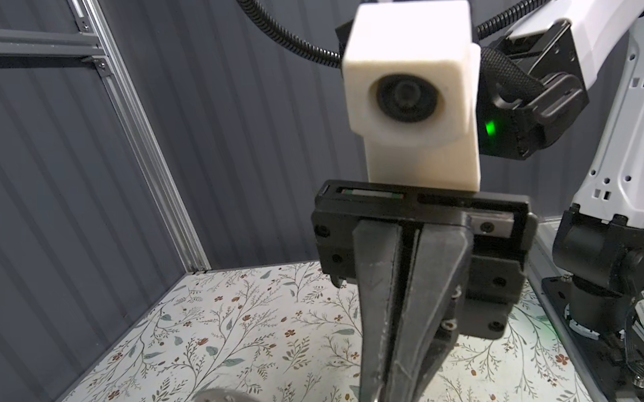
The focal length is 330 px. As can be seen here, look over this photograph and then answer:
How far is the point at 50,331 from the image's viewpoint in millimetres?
570

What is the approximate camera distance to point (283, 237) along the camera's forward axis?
80.0 cm

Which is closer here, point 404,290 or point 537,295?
point 404,290

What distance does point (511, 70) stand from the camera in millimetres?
199

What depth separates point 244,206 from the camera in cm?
79.6

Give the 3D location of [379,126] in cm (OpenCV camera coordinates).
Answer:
(2.0, -2.3, 11.3)

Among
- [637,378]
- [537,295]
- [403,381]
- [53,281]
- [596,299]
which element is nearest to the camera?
[403,381]

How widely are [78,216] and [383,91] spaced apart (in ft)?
2.27

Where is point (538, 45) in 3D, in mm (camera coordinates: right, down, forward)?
(144, -96, 212)

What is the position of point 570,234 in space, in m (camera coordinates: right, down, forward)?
(0.278, 0.034, 0.334)

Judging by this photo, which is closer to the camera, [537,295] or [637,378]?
[637,378]

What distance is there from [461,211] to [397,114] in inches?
2.36

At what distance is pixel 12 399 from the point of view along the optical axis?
509mm

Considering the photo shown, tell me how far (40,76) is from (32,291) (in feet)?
1.04

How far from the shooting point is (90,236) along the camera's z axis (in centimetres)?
65.7

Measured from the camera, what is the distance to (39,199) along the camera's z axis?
0.59m

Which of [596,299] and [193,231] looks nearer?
[596,299]

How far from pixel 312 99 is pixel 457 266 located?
23.36 inches

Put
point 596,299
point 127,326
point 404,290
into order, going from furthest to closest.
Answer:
point 127,326
point 596,299
point 404,290

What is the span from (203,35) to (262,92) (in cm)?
13.5

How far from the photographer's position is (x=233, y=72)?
69.7 centimetres

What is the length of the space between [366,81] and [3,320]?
0.65 meters

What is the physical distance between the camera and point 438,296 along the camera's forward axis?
0.11 meters
